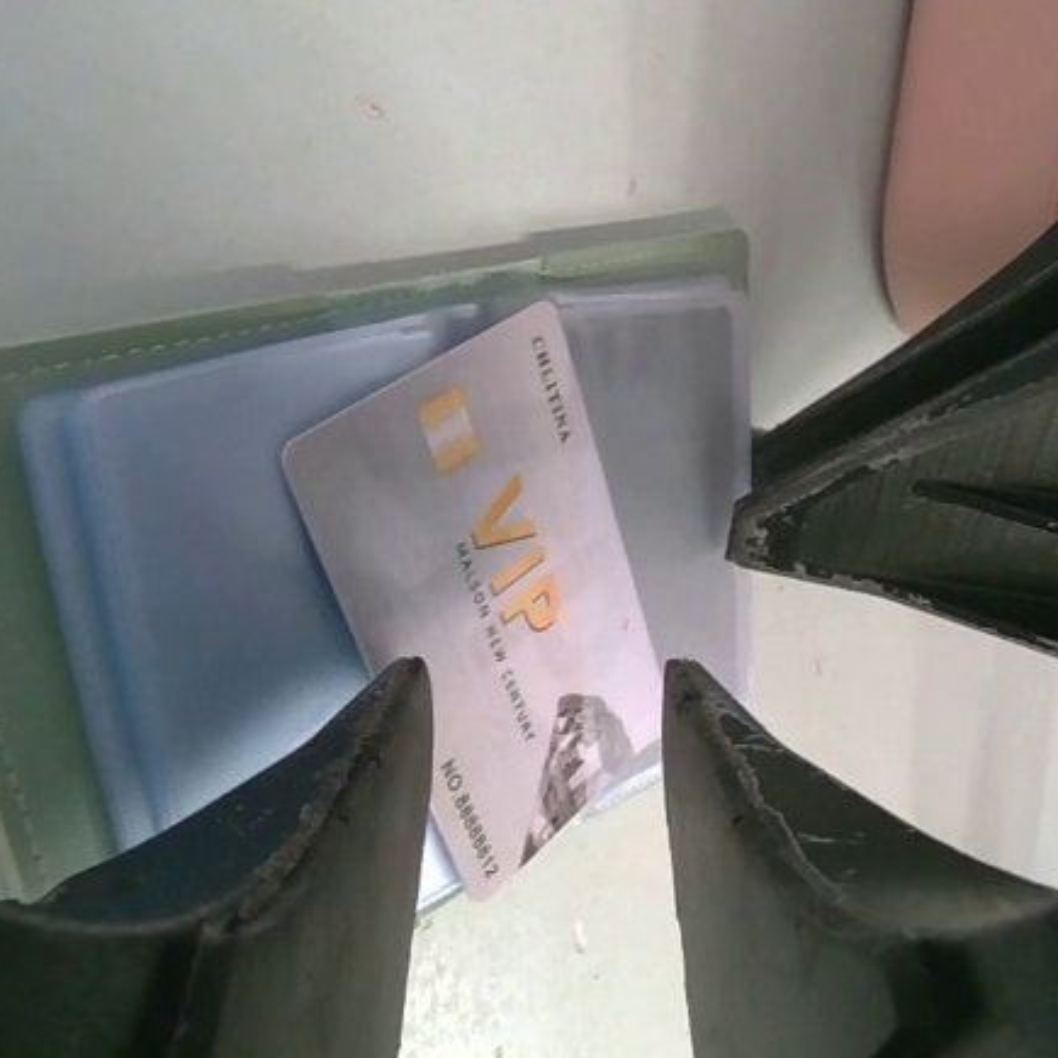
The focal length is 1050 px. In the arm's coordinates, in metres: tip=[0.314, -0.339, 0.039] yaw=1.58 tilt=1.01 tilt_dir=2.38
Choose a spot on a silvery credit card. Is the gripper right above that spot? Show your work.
Silvery credit card: pixel (446, 480)
Where the gripper would land: (457, 656)
Gap right in the picture ≈ -0.002 m
Gap up in the picture ≈ 0.028 m
Picture right, in the arm's axes = (cos(yaw), sin(yaw)) = (cos(1.58), sin(1.58)) = (-0.009, 1.000)
Picture up, in the arm's axes = (-sin(yaw), cos(yaw)) = (-1.000, -0.009)
Move = gap right * picture right + gap up * picture up = -0.002 * (-0.009, 1.000) + 0.028 * (-1.000, -0.009) = (-0.028, -0.002) m
Goal = tip + move = (0.314, -0.339) + (-0.028, -0.002) = (0.286, -0.341) m
Distance to move = sqrt((-0.028)^2 + (-0.002)^2) = 0.028 m
Lined up (within 0.02 m)? 0.028 >= 0.02, so no
